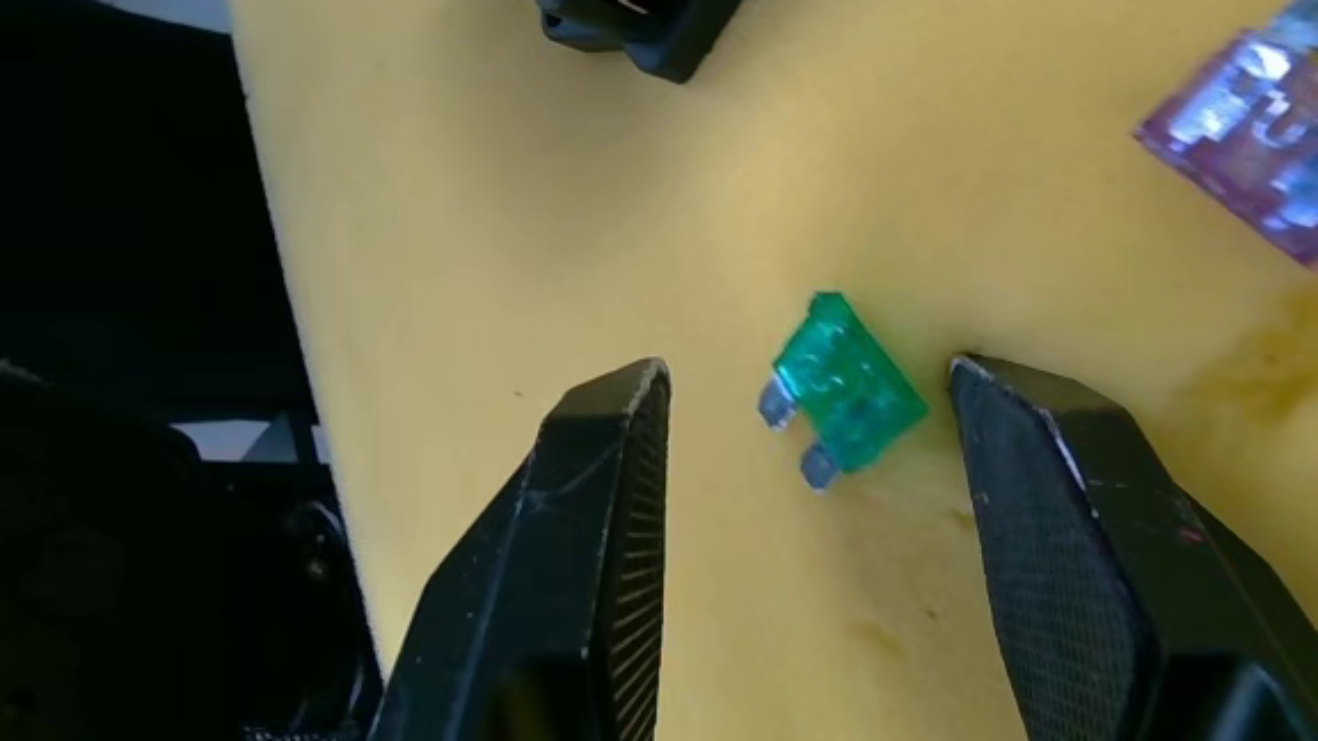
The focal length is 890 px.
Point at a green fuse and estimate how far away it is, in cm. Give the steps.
Position in the image: (843, 383)
Opposite edges: (787, 339), (880, 458)
Size in the image = sqrt((880 - 787)**2 + (458 - 339)**2) = 151 px
True size ~ 1.8 cm
Distance from the camera = focal length * true size / size in the image = 890 * 1.8 / 151 = 10.6 cm
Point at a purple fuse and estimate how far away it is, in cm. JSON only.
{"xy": [1305, 136], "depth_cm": 7.4}
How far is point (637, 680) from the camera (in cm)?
7.0
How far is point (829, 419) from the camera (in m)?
0.103
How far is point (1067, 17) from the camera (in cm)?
9.3
